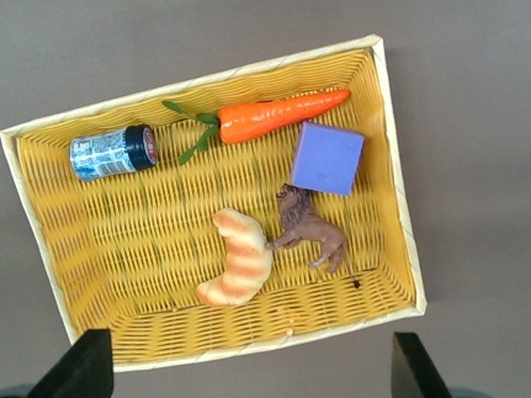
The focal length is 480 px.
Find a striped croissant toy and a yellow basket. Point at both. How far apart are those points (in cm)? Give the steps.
Striped croissant toy: at (249, 260), depth: about 51.8 cm
Yellow basket: at (128, 242), depth: about 55.5 cm
Gap in the image plane: about 14.5 cm
Depth gap = 55.5 - 51.8 = 3.7 cm
Total distance = sqrt(gap in the image plane^2 + depth gap^2) = sqrt(14.5^2 + 3.7^2) = 15.0 cm
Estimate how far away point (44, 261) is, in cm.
49.9
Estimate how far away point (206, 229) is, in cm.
55.1
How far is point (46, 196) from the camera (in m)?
0.51
